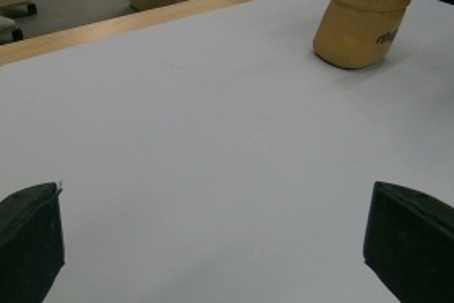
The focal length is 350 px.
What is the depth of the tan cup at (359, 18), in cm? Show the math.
True size ≈ 7.1 cm
Endpoints: (329, 6), (395, 33)
Apparent size = √((395 − 329)² + (33 − 6)²) = 71 px
Depth = focal length × true size / apparent size = 350 × 7.1 / 71 = 35.0 cm
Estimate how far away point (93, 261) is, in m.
0.206
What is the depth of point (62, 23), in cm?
185.3
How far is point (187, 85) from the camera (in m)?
0.343
